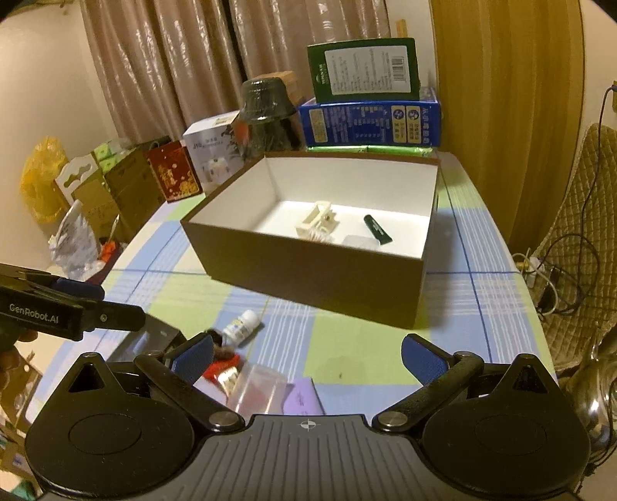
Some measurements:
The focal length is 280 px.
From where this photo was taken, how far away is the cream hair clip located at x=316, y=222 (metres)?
0.491 m
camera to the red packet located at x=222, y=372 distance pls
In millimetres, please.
301 mm
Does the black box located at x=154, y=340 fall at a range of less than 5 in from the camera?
no
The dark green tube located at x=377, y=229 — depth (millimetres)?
474 mm
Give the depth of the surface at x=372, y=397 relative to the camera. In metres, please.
0.285 m
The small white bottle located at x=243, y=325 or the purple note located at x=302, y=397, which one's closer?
the purple note
